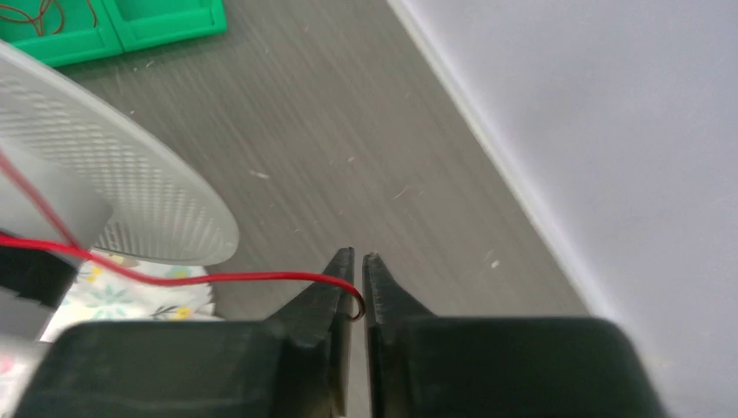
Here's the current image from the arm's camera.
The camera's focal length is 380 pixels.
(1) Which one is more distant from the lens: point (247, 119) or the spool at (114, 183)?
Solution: point (247, 119)
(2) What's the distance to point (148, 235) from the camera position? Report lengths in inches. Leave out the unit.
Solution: 7.2
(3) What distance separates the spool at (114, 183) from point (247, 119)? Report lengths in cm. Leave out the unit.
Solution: 35.9
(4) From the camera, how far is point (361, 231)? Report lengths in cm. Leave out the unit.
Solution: 49.8
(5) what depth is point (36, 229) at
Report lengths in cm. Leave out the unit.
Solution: 13.5
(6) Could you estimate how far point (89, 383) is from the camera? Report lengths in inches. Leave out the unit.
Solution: 1.2
